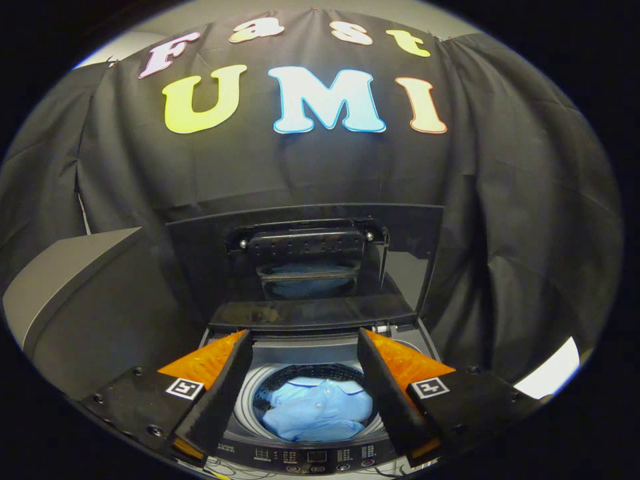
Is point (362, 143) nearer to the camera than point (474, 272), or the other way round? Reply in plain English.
Point (362, 143).
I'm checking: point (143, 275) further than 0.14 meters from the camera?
Yes.
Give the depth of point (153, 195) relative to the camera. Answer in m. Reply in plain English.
The camera is 0.601 meters from point (153, 195).
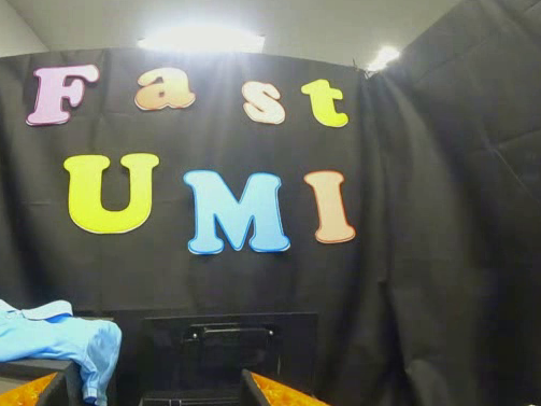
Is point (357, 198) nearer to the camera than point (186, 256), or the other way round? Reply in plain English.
Point (186, 256).
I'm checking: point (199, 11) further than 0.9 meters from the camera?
Yes.
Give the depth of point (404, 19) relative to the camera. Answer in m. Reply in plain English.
The camera is 2.061 meters from point (404, 19).
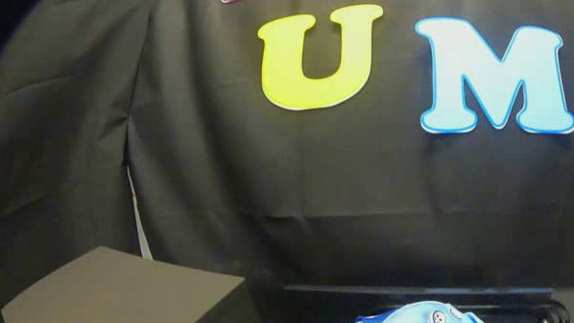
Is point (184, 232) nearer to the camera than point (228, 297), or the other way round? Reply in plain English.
Point (228, 297).
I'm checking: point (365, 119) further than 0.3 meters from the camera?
Yes.
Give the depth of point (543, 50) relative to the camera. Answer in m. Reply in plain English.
The camera is 0.488 meters from point (543, 50).
